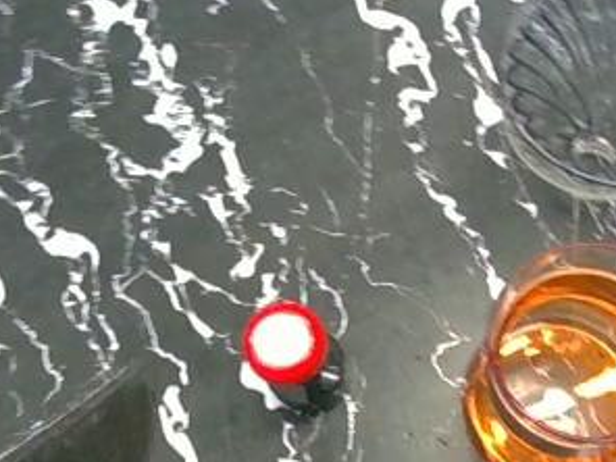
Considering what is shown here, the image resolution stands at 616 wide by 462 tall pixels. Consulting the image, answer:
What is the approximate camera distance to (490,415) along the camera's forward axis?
0.38 metres

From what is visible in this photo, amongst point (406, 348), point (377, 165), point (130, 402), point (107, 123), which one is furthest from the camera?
point (107, 123)

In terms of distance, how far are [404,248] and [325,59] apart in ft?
0.42

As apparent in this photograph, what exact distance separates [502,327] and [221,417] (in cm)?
17.2

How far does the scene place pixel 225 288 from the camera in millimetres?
444

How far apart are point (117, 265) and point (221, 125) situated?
0.10 m

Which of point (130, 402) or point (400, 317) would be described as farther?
point (400, 317)

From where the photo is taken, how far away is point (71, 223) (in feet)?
1.56

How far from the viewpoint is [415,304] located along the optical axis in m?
0.42

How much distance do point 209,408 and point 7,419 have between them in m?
0.11

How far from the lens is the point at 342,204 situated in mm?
449

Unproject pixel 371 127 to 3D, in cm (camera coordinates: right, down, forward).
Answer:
(3.6, -5.7, 46.2)

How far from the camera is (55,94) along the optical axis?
51.0 cm

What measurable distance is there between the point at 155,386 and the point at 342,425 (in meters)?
0.10

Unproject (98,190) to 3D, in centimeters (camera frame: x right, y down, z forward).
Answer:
(-11.7, -2.2, 48.0)

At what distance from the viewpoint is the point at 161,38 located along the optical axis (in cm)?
51.1

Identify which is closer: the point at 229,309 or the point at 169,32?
the point at 229,309

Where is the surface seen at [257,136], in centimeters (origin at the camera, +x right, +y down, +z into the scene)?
(-2.8, -5.3, 47.4)

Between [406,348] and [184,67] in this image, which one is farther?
[184,67]

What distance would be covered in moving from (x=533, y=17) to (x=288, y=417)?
8.80 inches

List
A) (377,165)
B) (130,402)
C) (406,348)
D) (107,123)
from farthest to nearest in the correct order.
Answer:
(107,123) > (377,165) > (406,348) > (130,402)

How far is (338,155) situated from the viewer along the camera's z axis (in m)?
0.46

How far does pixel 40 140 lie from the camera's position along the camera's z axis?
50.0cm
